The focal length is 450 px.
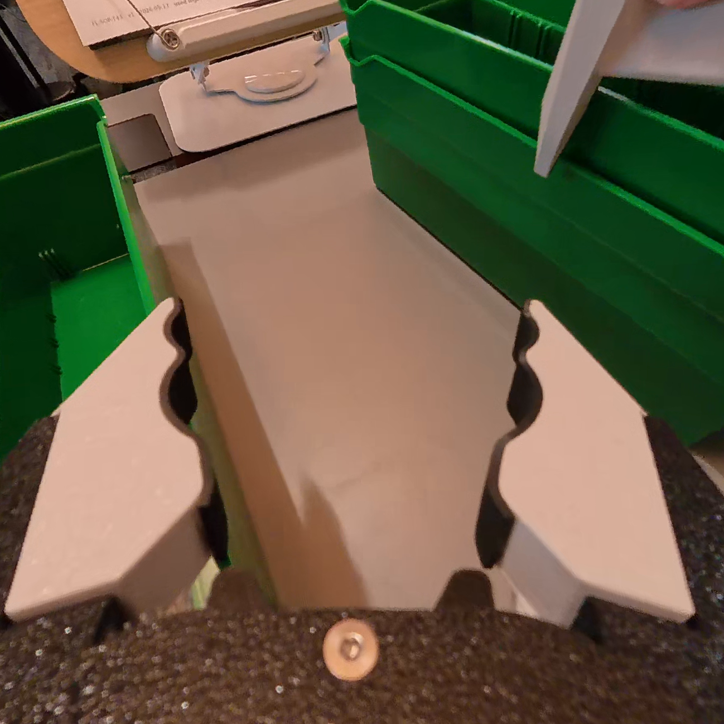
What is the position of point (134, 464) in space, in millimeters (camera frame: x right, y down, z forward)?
(-39, 17, 77)

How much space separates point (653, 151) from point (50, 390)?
308mm

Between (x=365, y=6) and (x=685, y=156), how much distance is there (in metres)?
0.180

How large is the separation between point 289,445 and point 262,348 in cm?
6.7

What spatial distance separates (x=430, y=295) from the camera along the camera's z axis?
28.3 cm

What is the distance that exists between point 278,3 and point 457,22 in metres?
0.121

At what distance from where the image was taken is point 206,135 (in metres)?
0.403

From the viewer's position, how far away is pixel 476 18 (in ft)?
0.923

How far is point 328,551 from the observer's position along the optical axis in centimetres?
20.8

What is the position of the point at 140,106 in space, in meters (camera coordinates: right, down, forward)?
(-0.231, -0.267, 0.451)

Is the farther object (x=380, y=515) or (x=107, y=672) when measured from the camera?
(x=380, y=515)

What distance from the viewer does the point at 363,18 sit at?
234 mm

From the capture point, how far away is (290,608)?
19.7 cm

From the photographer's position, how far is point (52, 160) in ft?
0.865

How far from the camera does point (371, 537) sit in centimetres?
21.0

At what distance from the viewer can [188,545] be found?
68mm

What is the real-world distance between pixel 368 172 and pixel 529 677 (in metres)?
0.362

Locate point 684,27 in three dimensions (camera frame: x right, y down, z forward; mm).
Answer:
(94, -99, 130)

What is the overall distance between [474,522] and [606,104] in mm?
176
